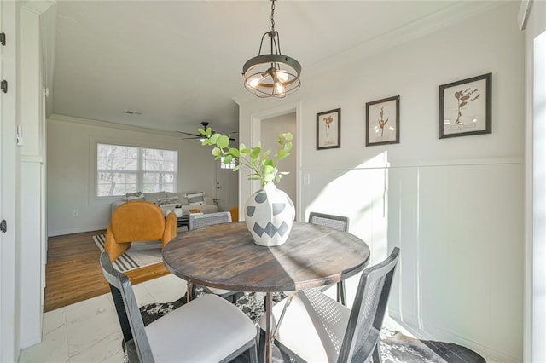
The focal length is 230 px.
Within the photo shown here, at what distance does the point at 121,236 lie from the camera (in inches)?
122

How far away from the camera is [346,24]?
178 cm

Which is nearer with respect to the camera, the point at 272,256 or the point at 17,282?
the point at 272,256

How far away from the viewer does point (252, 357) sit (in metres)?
1.03

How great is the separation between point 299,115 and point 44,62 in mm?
2686

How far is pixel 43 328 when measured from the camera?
172cm

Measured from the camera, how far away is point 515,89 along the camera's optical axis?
1.40m

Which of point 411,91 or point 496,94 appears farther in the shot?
point 411,91

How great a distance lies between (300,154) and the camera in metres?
2.63

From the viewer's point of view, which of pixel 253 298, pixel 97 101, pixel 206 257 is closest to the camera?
pixel 206 257

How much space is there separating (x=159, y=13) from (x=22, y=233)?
1.80m

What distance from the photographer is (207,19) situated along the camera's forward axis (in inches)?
68.2

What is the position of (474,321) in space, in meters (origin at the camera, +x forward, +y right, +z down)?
(1.53, 1.36, 0.94)

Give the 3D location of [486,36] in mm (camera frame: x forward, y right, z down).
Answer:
(1503, 1413, -962)

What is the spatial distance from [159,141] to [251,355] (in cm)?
604

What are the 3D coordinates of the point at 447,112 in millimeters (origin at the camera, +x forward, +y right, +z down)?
(1642, 1260, -502)

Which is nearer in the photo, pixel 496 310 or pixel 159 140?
pixel 496 310

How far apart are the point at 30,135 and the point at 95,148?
13.5ft

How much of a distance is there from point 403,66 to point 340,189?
1.16 m

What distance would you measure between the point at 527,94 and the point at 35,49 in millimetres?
3022

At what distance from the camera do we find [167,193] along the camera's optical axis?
5867 mm

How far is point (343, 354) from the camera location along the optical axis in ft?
2.54

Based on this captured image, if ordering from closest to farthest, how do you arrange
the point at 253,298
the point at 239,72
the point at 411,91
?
1. the point at 411,91
2. the point at 253,298
3. the point at 239,72
